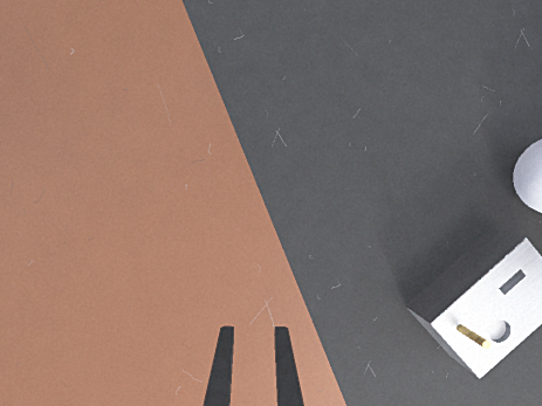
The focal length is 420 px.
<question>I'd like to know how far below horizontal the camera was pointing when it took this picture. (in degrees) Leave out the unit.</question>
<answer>84</answer>
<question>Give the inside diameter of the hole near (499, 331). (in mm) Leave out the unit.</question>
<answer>17</answer>
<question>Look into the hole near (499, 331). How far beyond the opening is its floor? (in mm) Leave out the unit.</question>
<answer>5</answer>
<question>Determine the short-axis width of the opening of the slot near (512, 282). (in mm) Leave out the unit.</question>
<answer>7</answer>
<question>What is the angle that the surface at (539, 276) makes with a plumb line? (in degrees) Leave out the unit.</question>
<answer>90</answer>
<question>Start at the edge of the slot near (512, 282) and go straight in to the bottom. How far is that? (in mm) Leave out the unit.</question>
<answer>5</answer>
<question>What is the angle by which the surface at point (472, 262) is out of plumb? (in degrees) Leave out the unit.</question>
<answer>0</answer>
